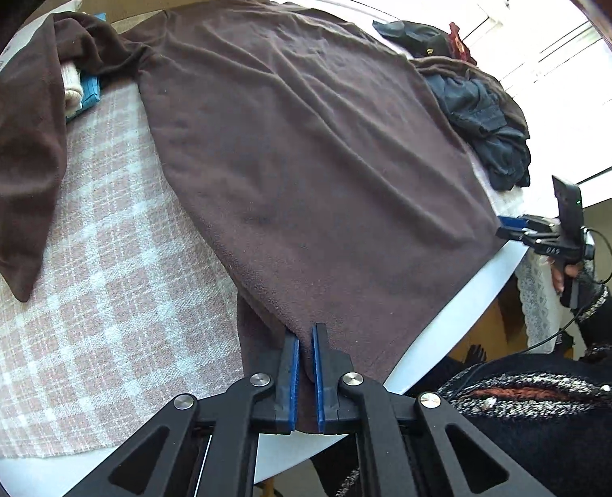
Tell me how far into the scene the checked cloth seen at (109,274) sits, measured from the camera. Measure in millimetres. A rough figure will do. 135 mm
Could you estimate how far the brown shirt seen at (311,153) is from the camera, in millimetres? A rough figure will do. 220 mm
How much extra distance from the camera does point (422,306) have compared with point (122,219), in millimetres? A rough figure will do. 76 mm
How far is it from the brown shirt seen at (311,153) over to the checked cloth seen at (109,274), in millimetres? A rough figure will do. 197 mm
Okay, point (132,303) versus point (174,237): which one's closer to the camera? point (132,303)
Which is closer to where the photo was taken from, point (133,108) or point (195,455)? point (195,455)
How far is point (174,237) from point (195,455), in millimetres? A rough figure will do. 144 mm
Say how far point (132,303) is from point (133,108). Measure in millimetres. A rough figure will do. 185 mm
